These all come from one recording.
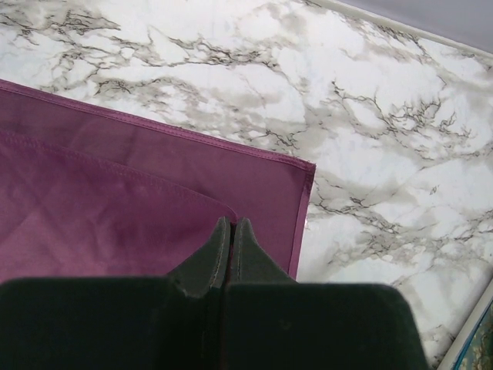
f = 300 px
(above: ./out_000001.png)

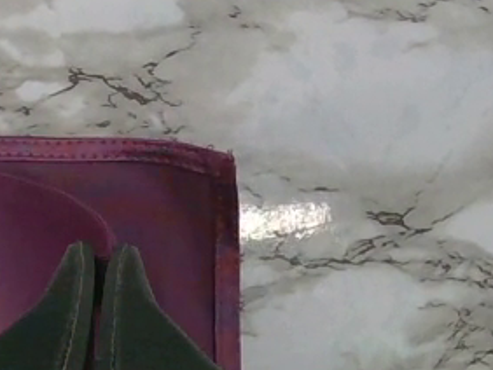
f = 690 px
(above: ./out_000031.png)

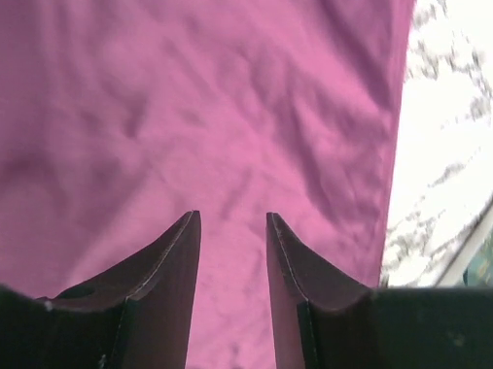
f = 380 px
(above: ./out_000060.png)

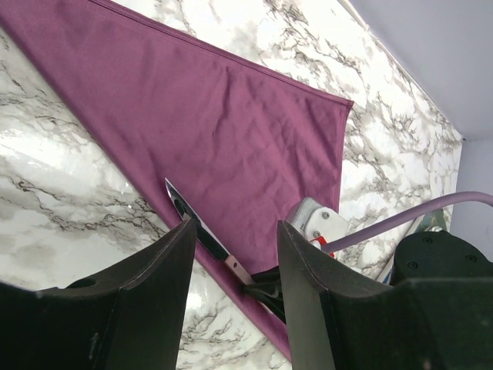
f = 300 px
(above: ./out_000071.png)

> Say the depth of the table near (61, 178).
25.3 centimetres
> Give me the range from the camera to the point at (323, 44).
44.9 centimetres
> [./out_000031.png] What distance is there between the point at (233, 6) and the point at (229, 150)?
4.9 centimetres
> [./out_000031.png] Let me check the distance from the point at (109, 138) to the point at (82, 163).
1.1 centimetres
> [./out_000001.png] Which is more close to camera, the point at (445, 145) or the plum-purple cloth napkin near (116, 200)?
the plum-purple cloth napkin near (116, 200)
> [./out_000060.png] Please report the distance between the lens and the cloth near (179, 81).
18.4 centimetres
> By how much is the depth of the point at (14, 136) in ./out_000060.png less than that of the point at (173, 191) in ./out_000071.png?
15.8 centimetres
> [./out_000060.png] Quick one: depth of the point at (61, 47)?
15.2 centimetres
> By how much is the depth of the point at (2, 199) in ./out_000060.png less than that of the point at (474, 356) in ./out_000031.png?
9.5 centimetres
